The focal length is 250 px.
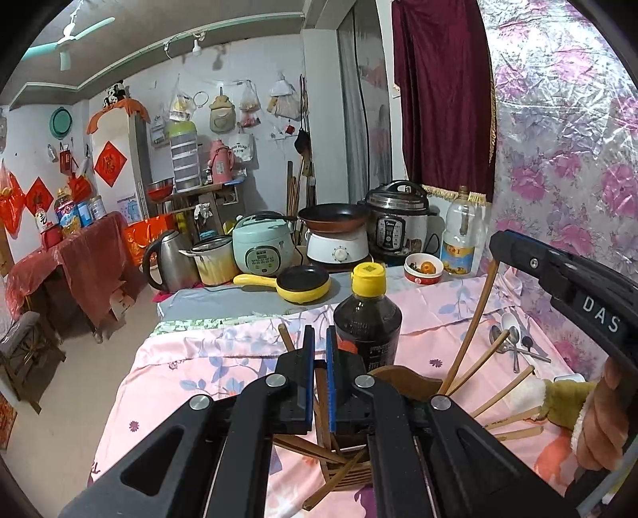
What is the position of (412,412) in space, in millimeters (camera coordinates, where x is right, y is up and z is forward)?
(31, -48, 69)

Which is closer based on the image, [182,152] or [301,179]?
[182,152]

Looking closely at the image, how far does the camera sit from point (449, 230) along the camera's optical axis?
27.80 inches

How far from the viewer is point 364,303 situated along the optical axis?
0.800 ft

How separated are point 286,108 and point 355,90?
0.648 metres

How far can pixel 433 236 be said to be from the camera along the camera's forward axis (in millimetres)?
891

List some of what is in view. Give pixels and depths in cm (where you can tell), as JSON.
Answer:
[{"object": "dark sauce bottle", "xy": [368, 319], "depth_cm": 24.1}, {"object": "chopstick", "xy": [322, 401]}, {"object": "wooden utensil holder", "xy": [357, 478], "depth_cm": 21.2}, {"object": "pink-clothed bench", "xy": [191, 370], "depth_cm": 43.8}]

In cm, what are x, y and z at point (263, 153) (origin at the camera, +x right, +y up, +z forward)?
(-53.6, 109.3, 205.8)

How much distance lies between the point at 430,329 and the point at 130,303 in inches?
83.72

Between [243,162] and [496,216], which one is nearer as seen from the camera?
[496,216]

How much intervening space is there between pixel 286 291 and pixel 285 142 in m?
1.893

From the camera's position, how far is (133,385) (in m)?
0.380

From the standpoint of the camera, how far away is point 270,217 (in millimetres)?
819

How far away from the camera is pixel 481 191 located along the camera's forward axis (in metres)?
0.548

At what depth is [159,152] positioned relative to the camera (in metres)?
1.812

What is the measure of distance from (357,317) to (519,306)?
600mm

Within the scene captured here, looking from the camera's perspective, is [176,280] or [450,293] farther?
[176,280]

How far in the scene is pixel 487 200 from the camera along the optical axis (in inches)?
21.86
